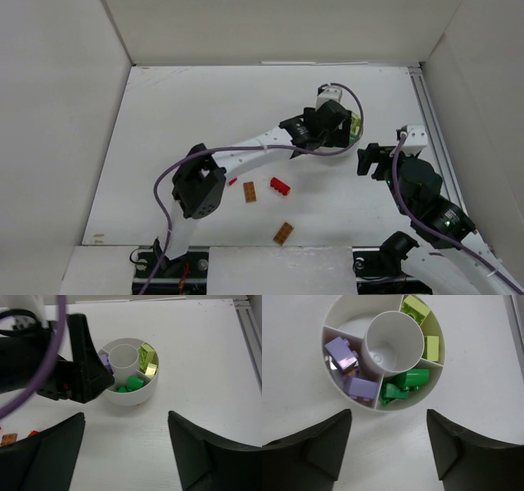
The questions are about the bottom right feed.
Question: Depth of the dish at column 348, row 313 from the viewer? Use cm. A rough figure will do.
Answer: The dish at column 348, row 313 sits about 21 cm away.

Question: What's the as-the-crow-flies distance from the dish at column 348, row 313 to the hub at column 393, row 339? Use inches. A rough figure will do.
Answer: Somewhere around 3 in.

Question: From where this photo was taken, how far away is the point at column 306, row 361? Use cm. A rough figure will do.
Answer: Close to 24 cm.

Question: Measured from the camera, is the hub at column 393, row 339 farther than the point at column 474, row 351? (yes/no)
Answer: no

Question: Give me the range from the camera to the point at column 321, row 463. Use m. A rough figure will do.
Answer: Depth: 0.09 m.

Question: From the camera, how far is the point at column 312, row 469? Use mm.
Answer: Close to 82 mm.

